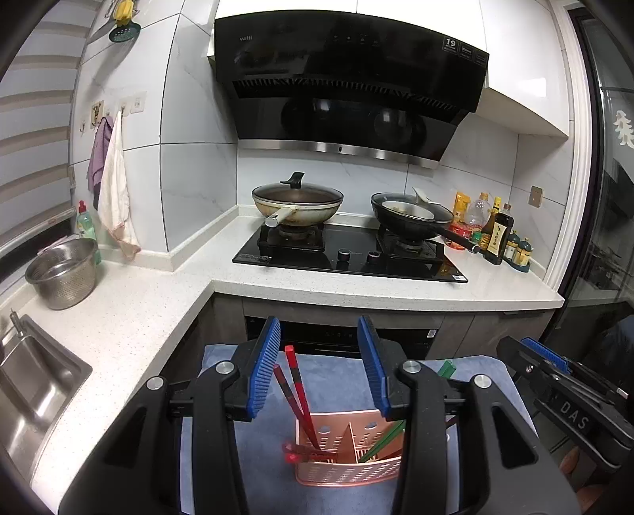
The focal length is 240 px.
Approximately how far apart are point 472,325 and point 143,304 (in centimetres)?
94.6

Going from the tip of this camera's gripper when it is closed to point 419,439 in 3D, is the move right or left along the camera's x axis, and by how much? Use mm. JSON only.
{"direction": "right", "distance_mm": 27}

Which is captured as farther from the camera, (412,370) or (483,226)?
(483,226)

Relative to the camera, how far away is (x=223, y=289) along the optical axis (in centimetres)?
61.7

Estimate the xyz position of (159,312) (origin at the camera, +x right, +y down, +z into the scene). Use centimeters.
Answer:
(-35.3, 12.4, 45.4)

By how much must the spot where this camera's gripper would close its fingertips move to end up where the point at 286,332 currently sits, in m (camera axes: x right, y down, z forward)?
(-0.089, 0.186, 0.555)

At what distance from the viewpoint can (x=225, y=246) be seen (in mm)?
796

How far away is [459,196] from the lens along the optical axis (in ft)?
3.352

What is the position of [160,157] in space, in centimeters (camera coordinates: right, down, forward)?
(-39.8, -25.3, 48.9)

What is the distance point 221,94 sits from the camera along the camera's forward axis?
71.4cm

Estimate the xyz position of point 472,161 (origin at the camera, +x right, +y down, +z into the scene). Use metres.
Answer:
(0.770, -0.479, 0.967)

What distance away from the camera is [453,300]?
1.990 feet

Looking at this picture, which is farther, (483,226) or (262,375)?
(483,226)

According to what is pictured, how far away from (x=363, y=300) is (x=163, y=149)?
65.6 centimetres

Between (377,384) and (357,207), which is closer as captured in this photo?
(377,384)

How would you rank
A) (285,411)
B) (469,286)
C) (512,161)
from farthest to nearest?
1. (512,161)
2. (469,286)
3. (285,411)

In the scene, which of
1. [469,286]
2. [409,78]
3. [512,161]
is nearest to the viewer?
[409,78]

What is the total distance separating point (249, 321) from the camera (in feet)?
2.233

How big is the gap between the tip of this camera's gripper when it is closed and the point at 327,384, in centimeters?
34.8

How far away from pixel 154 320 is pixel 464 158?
1350 mm

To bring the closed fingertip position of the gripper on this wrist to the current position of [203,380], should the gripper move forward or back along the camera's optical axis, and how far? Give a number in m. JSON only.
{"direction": "back", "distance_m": 0.062}

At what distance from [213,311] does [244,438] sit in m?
0.427

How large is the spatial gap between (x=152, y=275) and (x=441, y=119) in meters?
1.128

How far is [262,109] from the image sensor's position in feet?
2.629

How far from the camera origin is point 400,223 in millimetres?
771

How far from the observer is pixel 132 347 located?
13.63 inches

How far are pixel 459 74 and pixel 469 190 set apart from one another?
0.654m
